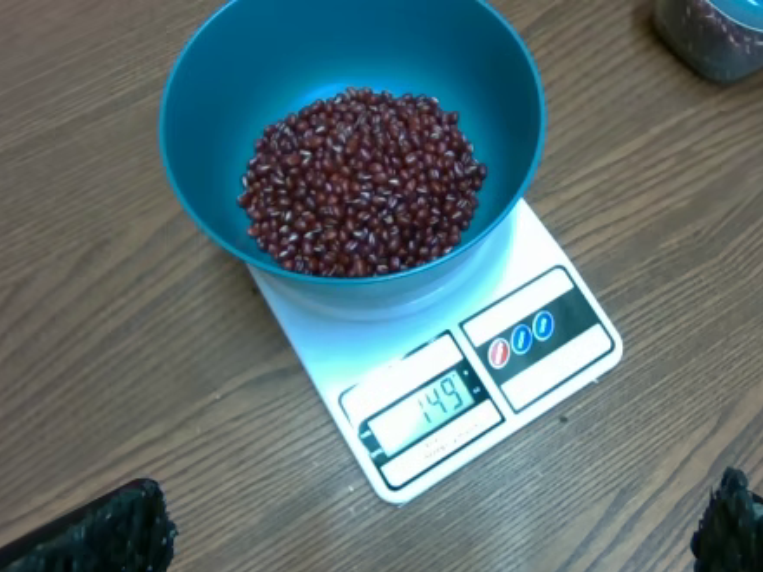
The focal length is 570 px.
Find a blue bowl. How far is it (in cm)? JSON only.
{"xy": [276, 52], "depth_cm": 28.9}
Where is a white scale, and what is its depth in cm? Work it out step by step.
Pixel: (437, 366)
Opposite edges: (320, 391), (560, 249)
Span in the image = sqrt((560 - 320)**2 + (391 - 249)**2) = 279 px
Actual span ~ 15.1 cm
Depth = focal length * actual span / span in the image = 570 * 15.1 / 279 = 30.8 cm
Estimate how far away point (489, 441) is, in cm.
28.7
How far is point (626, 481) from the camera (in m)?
0.295
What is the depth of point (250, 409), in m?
0.302
